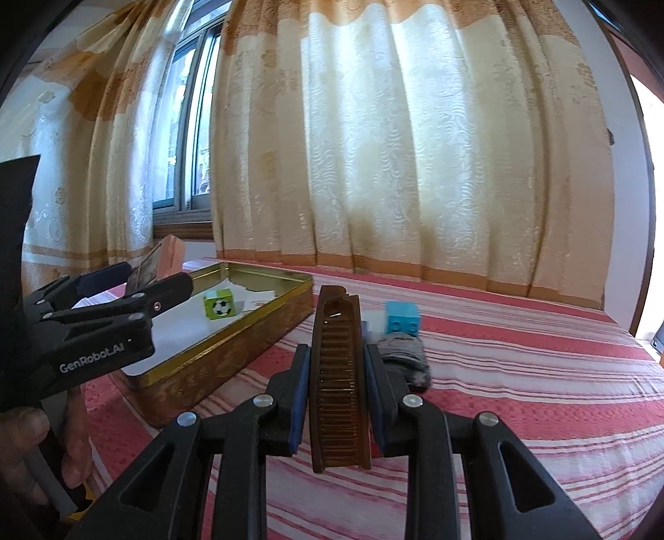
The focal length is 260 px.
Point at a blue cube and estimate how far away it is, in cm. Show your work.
Location: (400, 318)
Edge pixels: (386, 317), (420, 320)
Apparent span = √((420 − 386)² + (320 − 317)²) = 34 px
Physical span ≈ 3.2 cm
Depth = focal length × physical span ÷ apparent span = 260 × 3.2 ÷ 34 = 24.5 cm
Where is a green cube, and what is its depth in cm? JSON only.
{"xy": [219, 305], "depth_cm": 32.2}
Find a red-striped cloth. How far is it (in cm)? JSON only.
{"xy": [518, 395], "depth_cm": 18.8}
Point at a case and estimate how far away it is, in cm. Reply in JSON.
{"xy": [166, 254], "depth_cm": 14.6}
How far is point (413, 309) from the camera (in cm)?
24.0
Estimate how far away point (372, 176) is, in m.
0.514
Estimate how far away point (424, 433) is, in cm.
6.0
